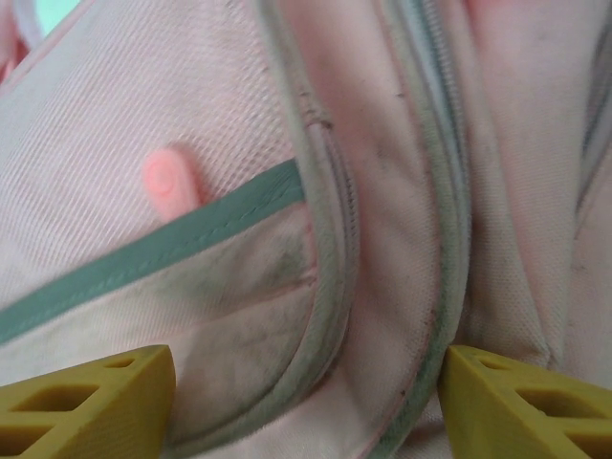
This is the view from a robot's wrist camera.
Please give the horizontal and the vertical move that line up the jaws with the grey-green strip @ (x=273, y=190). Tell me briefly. It needs 0.8 cm to the left and 4.1 cm up.
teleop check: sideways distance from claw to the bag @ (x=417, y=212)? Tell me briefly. Should be 2.6 cm to the right.
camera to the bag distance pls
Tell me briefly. The camera is 9.0 cm from the bag.
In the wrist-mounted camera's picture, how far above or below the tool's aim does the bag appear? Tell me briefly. Should be 3.5 cm up.
